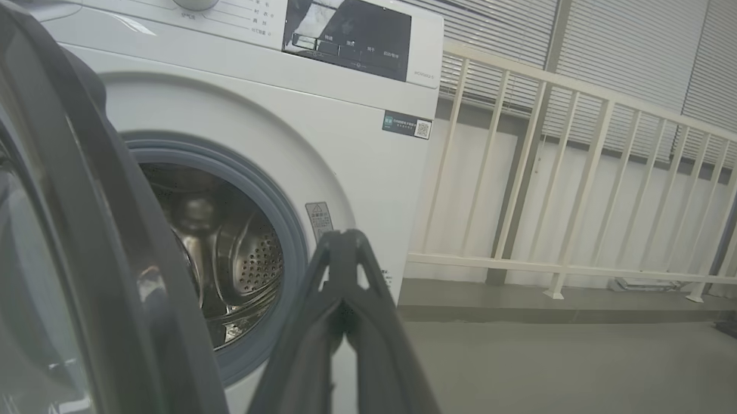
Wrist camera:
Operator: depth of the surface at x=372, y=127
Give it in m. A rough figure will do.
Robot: The camera is 0.45 meters from the surface at x=372, y=127.
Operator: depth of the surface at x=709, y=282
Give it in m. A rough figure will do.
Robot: The camera is 2.11 meters from the surface at x=709, y=282.
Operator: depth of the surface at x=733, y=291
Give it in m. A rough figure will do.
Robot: The camera is 2.19 meters from the surface at x=733, y=291.
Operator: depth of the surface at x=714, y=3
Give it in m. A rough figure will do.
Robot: The camera is 1.88 meters from the surface at x=714, y=3.
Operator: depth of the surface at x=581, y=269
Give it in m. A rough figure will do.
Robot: The camera is 1.82 meters from the surface at x=581, y=269.
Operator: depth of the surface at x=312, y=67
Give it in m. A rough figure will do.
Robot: The camera is 0.42 meters from the surface at x=312, y=67.
